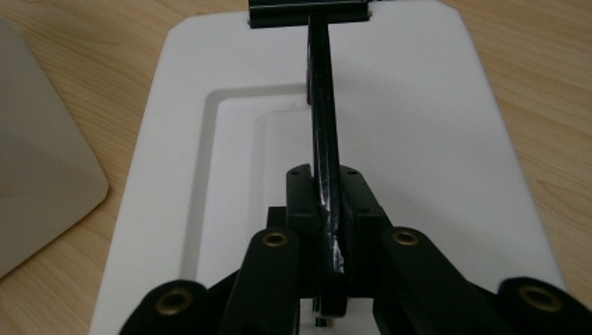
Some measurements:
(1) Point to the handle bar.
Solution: (321, 126)
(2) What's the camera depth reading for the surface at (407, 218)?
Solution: About 161 millimeters.
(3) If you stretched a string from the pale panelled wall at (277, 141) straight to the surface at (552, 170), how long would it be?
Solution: I'd need a view that shows the pale panelled wall, and this one doesn't.
